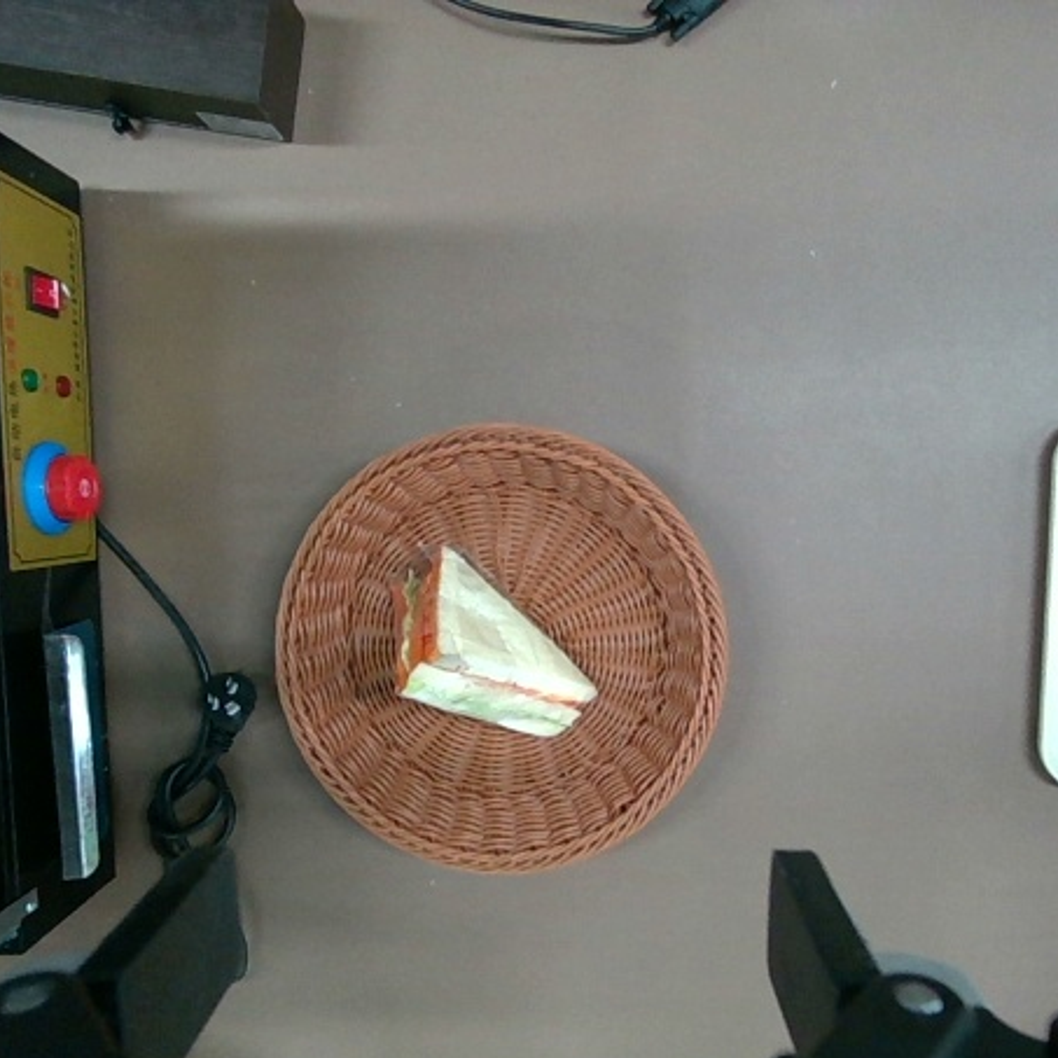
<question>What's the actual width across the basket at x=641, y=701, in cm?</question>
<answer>28.9 cm</answer>
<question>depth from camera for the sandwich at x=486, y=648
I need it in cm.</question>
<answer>53.3 cm</answer>
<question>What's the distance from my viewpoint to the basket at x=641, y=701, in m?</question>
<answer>0.626 m</answer>
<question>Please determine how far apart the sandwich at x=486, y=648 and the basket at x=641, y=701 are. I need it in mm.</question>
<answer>141 mm</answer>
